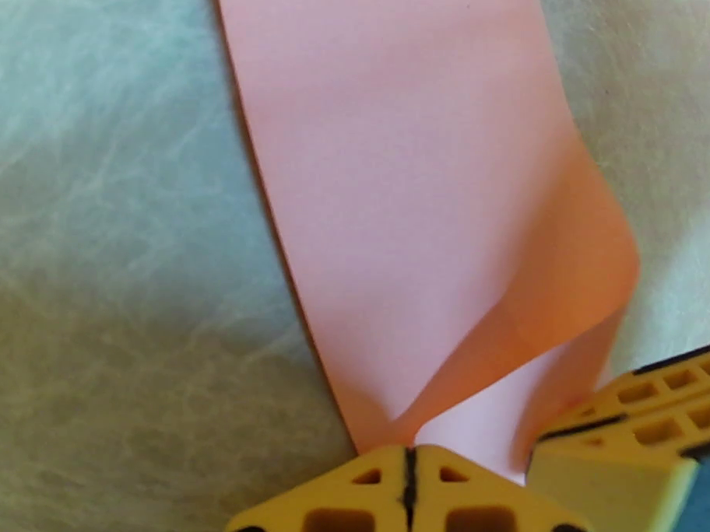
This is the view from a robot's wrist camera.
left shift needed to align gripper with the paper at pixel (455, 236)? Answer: No.
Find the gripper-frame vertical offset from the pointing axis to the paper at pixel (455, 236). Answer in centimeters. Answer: Up 3 centimeters.
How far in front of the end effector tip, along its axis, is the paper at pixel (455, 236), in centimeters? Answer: 3 centimeters.
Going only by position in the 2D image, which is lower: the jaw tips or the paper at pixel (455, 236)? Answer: The jaw tips.
